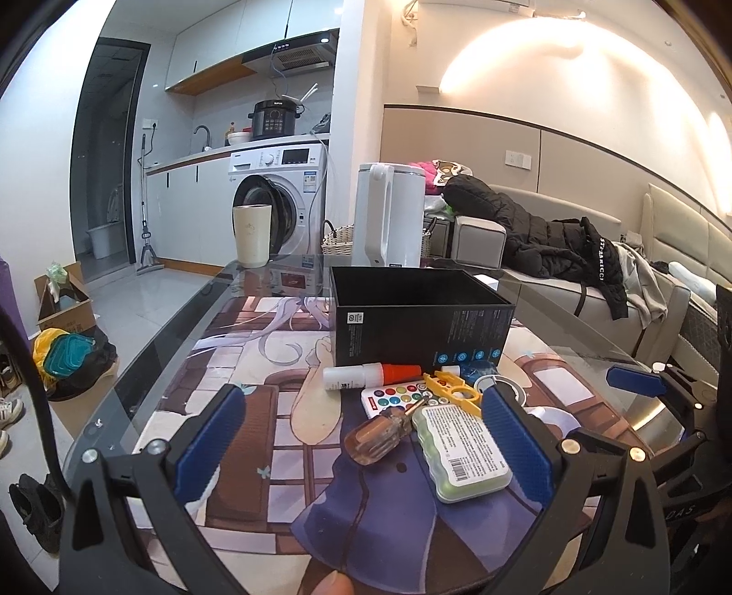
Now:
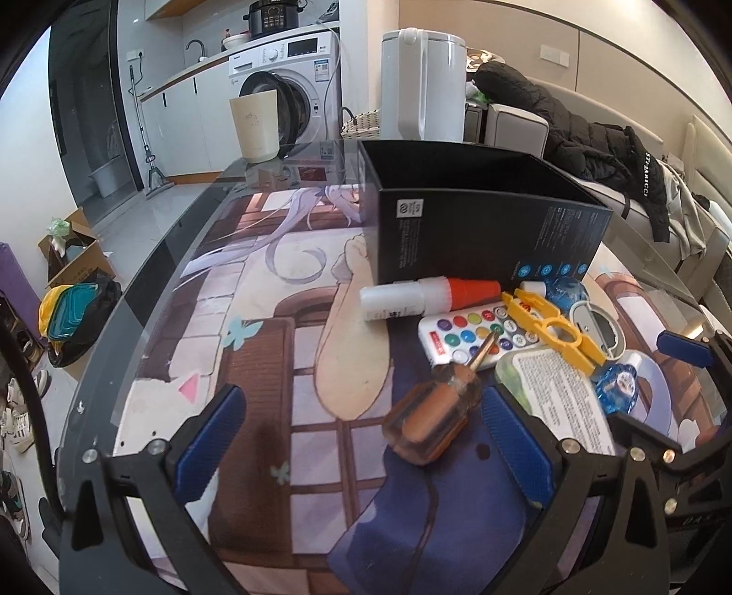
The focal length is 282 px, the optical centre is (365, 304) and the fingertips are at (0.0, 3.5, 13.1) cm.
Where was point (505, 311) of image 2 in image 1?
[425, 385]
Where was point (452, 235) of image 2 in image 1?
[384, 335]
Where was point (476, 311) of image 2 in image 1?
[403, 385]
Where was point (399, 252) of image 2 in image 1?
[349, 346]
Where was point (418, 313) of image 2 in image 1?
[361, 386]
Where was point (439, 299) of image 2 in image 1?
[375, 377]
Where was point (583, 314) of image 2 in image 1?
[486, 383]
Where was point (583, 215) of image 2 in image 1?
[486, 313]
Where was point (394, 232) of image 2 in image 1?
[346, 333]
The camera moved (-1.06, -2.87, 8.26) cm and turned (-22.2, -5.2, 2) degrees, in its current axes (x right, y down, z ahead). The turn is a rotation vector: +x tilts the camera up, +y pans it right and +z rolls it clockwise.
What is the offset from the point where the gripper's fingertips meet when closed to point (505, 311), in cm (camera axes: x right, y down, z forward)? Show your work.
Match in image 1: (425, 385)
Lens distortion: too large to triangulate
Depth ≈ 15.9 cm
Right of the camera ≈ 8.7 cm
Down from the camera ≈ 0.4 cm
Offset = (right, down, depth) − fingertips = (8.7, 0.4, 15.9) − (0.0, 3.5, 13.1) = (8.7, -3.1, 2.8) cm
Would closing now pinch that exact spot? no
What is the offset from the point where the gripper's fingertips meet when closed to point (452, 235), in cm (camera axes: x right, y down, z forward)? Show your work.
Match in image 1: (384, 335)
Lens distortion: too large to triangulate
Depth ≈ 14.3 cm
Right of the camera ≈ 4.7 cm
Down from the camera ≈ -3.7 cm
Offset = (right, down, depth) − fingertips = (4.7, -3.7, 14.3) − (0.0, 3.5, 13.1) = (4.7, -7.2, 1.2) cm
Would closing now pinch that exact spot? no
